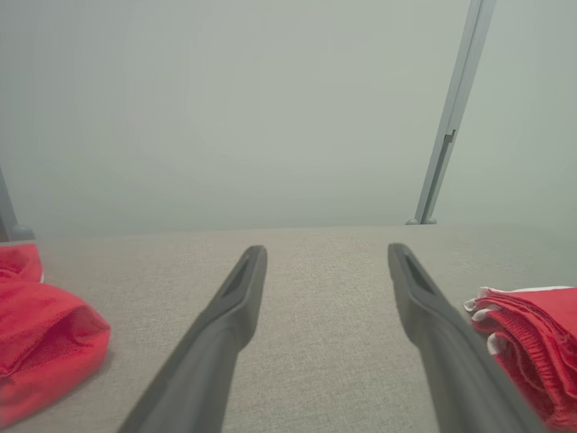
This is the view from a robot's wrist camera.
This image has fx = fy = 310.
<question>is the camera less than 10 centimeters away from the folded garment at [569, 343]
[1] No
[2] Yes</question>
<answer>[1] No</answer>
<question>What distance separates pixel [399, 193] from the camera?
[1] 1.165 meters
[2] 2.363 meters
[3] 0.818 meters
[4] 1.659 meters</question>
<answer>[3] 0.818 meters</answer>
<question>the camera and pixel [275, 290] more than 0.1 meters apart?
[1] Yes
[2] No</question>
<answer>[1] Yes</answer>
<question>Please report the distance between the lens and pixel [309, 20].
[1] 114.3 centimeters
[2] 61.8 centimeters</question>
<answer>[2] 61.8 centimeters</answer>
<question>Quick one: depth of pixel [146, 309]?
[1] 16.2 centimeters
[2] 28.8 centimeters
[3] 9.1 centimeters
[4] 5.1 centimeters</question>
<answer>[2] 28.8 centimeters</answer>
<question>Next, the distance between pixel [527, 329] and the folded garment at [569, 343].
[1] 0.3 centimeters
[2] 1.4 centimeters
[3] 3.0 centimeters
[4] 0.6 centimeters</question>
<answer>[3] 3.0 centimeters</answer>
